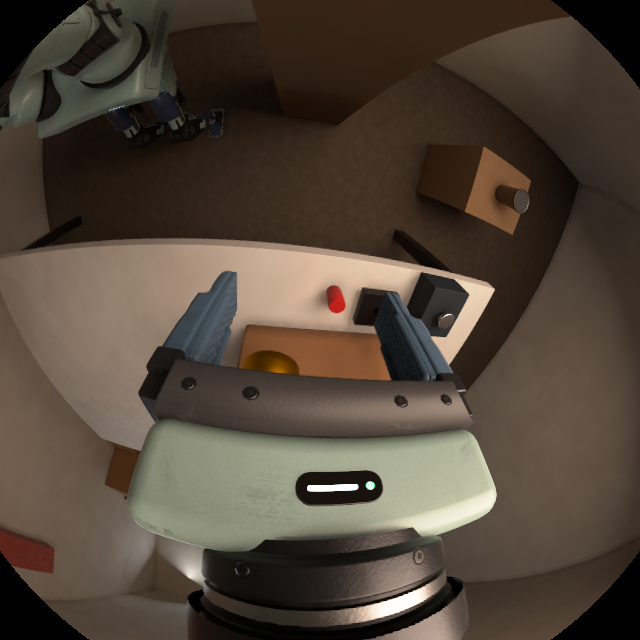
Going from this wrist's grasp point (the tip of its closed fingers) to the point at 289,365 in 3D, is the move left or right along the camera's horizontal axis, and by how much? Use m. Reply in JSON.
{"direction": "left", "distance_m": 0.044}

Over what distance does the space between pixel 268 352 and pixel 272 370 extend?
33mm

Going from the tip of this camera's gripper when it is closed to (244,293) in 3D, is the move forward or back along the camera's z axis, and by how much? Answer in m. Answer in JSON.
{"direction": "forward", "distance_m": 0.459}

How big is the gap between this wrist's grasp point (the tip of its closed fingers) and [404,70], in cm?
47.2

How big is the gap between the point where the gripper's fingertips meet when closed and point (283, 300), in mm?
496

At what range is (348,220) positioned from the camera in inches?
48.24

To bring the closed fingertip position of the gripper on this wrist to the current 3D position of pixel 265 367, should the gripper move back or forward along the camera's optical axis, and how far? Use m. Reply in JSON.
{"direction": "forward", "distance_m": 0.216}

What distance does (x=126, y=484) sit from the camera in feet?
4.780

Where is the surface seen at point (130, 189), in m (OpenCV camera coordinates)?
(-1.095, -0.754, 0.916)

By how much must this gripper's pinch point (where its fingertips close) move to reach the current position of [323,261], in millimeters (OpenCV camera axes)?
(15, -132, 426)

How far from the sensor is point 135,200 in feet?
3.166

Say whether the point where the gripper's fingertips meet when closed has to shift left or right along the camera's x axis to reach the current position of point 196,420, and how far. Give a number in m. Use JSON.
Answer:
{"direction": "left", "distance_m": 0.024}

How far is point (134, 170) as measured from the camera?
85.6cm

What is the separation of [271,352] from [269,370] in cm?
3.3

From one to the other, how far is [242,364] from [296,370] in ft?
0.309

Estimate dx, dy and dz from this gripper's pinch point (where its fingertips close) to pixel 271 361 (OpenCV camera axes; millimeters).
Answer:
(-72, 80, 221)

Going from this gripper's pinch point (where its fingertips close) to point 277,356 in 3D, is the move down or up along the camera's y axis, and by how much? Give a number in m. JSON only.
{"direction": "down", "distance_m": 0.073}

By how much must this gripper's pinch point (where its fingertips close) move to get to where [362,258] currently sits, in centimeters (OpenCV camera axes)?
(11.7, -14.8, 44.8)

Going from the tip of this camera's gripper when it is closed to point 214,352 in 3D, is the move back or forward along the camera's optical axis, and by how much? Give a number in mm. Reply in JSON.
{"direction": "back", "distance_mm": 45}

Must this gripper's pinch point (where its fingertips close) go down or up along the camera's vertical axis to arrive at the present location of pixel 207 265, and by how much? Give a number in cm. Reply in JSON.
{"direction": "up", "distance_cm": 12.6}
